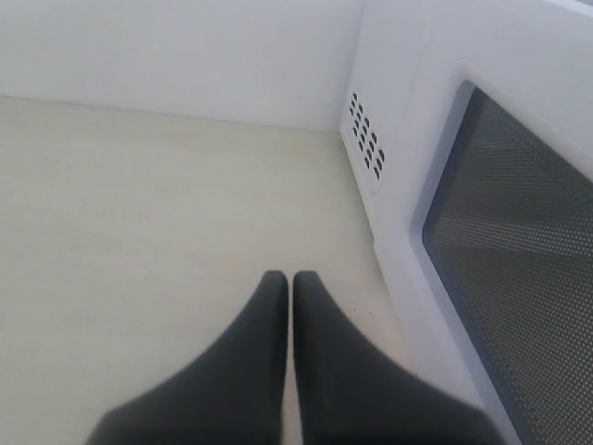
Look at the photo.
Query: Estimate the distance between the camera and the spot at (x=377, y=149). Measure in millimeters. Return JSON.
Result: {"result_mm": 463}
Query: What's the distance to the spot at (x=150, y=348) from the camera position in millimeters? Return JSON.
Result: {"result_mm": 325}
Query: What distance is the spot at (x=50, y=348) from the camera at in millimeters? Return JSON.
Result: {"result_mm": 315}
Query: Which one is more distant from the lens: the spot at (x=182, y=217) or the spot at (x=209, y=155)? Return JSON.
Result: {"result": "spot at (x=209, y=155)"}
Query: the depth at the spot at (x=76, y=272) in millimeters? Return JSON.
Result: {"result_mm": 374}
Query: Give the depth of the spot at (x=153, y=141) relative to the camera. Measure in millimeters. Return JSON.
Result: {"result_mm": 569}
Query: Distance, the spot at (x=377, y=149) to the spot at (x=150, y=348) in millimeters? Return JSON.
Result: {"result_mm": 280}
